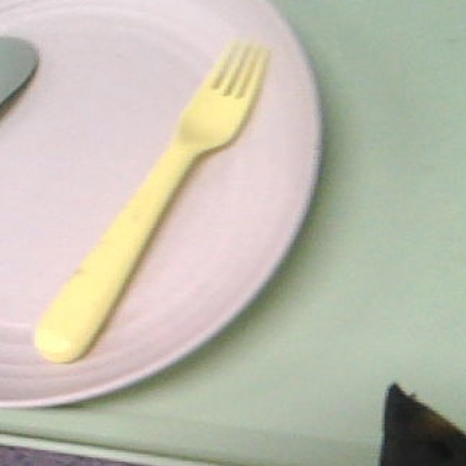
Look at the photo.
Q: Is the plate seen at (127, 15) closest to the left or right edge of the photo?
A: left
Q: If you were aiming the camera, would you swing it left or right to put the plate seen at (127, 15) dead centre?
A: left
